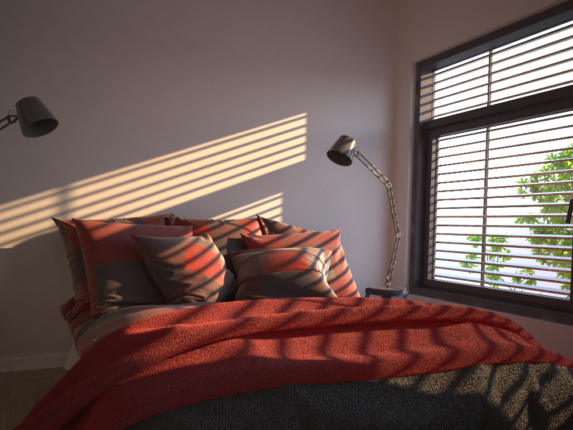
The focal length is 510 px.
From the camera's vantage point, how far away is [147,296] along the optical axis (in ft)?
9.16

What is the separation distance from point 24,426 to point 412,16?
4.13 meters

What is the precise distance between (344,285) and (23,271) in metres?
2.05

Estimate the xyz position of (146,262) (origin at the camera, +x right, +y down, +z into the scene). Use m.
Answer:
(-0.78, 0.27, 2.86)

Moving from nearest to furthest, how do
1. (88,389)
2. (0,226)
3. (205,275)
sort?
(88,389), (205,275), (0,226)

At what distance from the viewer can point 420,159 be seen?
4.33 metres

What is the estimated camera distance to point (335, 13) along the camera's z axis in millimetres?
4266

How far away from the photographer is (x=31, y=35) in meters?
3.28

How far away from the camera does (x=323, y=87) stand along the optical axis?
166 inches

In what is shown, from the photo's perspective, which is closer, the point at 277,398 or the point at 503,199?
the point at 277,398

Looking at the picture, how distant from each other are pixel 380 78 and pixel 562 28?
4.85 ft

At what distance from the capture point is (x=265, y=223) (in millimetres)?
3740

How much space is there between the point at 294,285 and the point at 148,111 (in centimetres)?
167

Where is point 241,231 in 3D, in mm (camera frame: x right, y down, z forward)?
(-309, 113, 3532)

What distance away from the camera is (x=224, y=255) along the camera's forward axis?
333 centimetres

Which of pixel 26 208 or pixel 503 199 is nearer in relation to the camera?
pixel 26 208

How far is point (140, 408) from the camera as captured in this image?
1.40m

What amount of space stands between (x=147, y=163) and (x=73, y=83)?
0.68m

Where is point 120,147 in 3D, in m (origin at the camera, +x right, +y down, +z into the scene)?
(-1.12, -0.46, 3.51)

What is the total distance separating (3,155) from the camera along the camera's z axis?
320 centimetres

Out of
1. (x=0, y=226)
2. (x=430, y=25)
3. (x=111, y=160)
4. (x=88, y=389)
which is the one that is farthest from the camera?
(x=430, y=25)

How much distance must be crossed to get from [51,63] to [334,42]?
2158 millimetres

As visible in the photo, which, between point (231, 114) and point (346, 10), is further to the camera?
point (346, 10)
